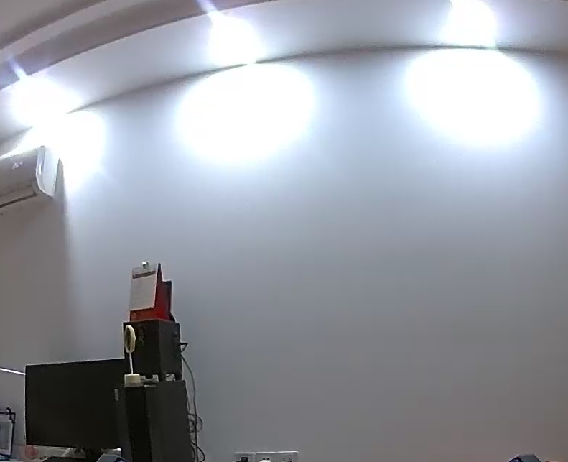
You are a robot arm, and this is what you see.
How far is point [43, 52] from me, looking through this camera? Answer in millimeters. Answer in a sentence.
In camera coordinates, point [43, 52] has a depth of 1847mm.

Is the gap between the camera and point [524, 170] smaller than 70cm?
No.

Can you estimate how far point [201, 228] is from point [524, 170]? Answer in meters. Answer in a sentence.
The direct distance between point [524, 170] and point [201, 228] works out to 1.403m.

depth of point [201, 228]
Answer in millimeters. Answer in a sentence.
The z-distance from the camera to point [201, 228] is 1846mm.

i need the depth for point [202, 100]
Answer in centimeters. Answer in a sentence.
Point [202, 100] sits 206.7cm from the camera.

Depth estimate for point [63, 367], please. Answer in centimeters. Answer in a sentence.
From the lens, point [63, 367] is about 160.0cm away.

